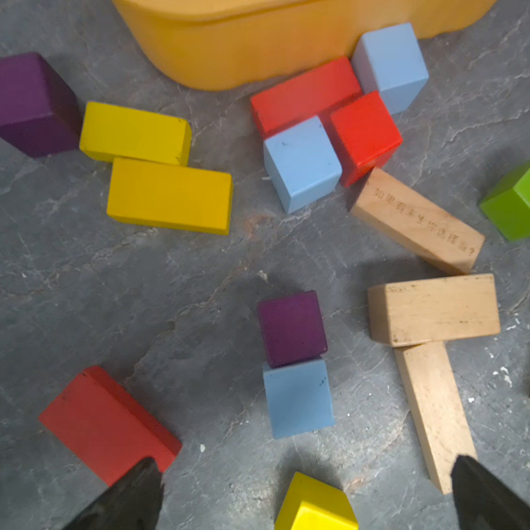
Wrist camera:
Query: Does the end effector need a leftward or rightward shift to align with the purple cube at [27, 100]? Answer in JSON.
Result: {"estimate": "left"}
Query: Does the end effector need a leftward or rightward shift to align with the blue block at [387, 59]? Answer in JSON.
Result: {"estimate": "right"}
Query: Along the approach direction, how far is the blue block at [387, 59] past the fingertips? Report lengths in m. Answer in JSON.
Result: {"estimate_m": 0.133}
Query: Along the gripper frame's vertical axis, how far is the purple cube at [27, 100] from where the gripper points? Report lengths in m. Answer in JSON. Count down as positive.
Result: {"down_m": -0.093}
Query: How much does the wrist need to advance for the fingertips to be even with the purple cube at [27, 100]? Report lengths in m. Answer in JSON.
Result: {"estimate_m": 0.099}
